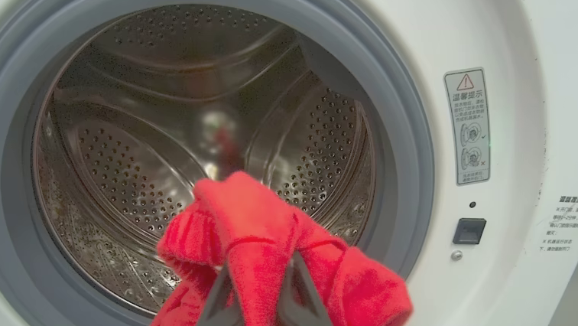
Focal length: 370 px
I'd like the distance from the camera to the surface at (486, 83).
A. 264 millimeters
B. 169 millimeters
A. 264 millimeters
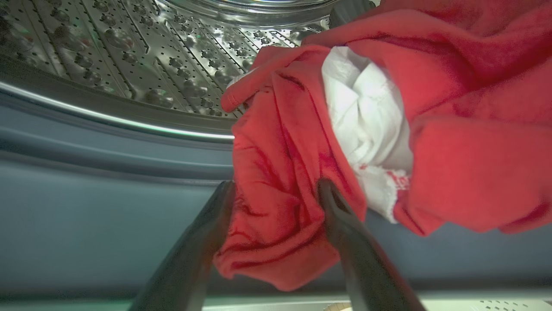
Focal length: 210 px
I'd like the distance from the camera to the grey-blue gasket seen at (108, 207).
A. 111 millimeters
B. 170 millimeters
A. 111 millimeters
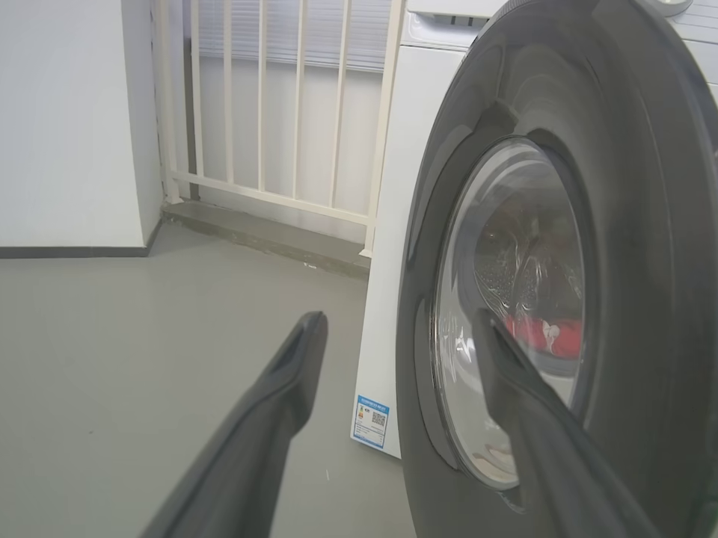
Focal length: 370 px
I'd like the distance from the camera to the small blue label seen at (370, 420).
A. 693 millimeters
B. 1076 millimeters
A. 693 millimeters
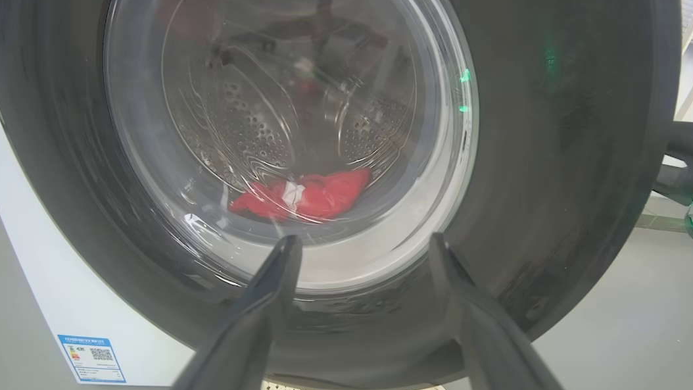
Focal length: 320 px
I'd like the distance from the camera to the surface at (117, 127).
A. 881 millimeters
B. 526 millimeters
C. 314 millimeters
C. 314 millimeters
